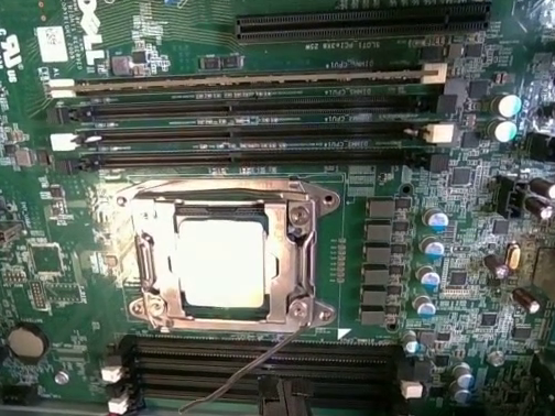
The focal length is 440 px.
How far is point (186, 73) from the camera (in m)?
0.177
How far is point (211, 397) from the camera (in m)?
0.235
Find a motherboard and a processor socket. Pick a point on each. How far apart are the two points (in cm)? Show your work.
Motherboard: pixel (228, 174), depth ≈ 18.8 cm
Processor socket: pixel (225, 245), depth ≈ 19.5 cm
Difference across the image ≈ 3.1 cm
Depth difference = 19.5 − 18.8 = 0.7 cm
Straight-line distance = √(difference across the image² + depth difference²) = √(3.1² + 0.7²) = 3.2 cm
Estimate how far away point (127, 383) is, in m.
0.226
